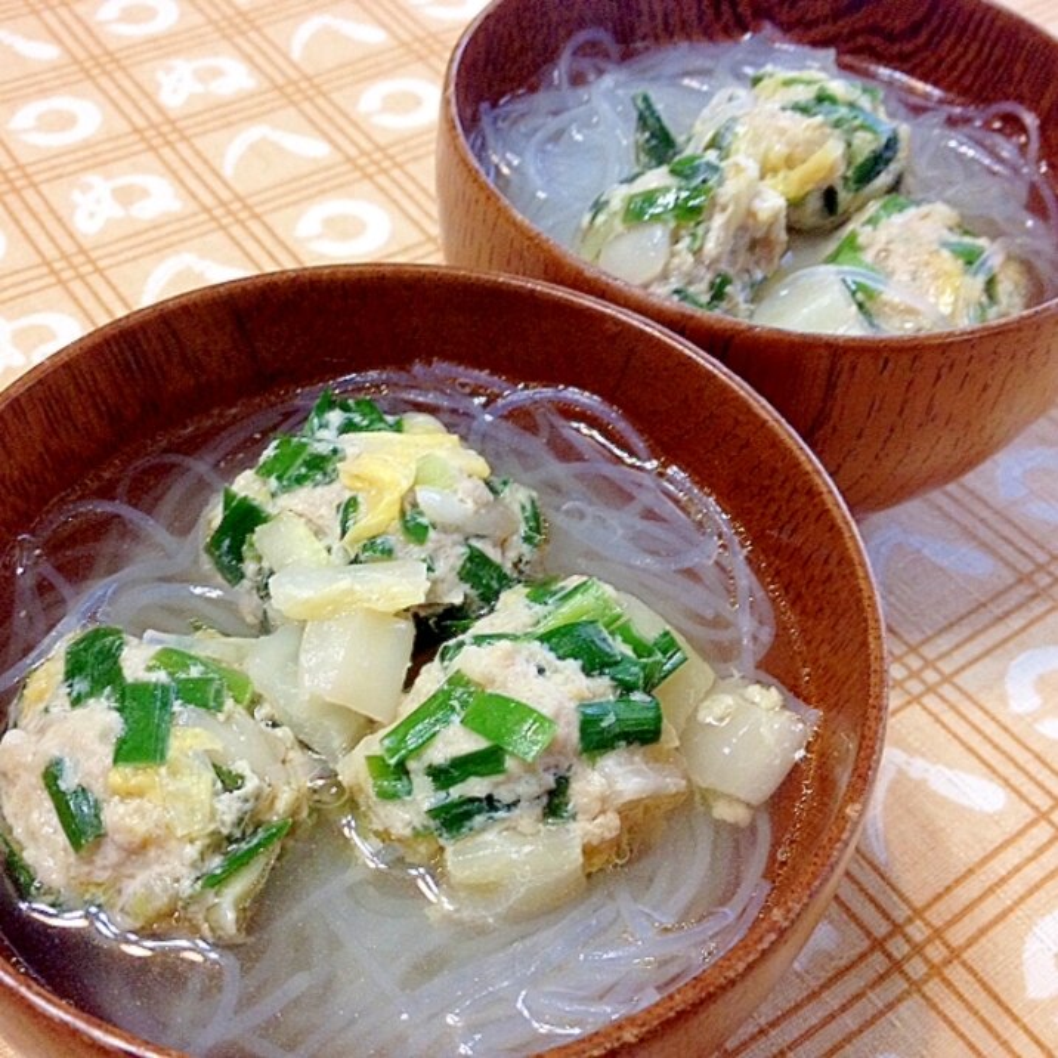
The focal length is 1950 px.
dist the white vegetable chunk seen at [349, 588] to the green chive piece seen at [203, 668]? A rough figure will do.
1 inch.

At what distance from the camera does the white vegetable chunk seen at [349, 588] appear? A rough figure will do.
10 inches.

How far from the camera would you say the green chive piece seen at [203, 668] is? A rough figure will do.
10 inches.

